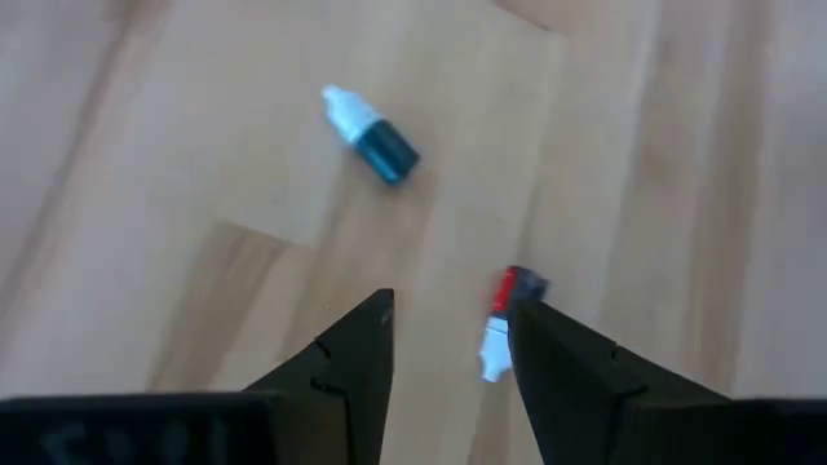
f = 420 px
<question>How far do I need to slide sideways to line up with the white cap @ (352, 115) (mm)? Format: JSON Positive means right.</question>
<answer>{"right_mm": -37}</answer>
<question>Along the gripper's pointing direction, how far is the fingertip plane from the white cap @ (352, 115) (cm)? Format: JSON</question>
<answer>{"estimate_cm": 8.2}</answer>
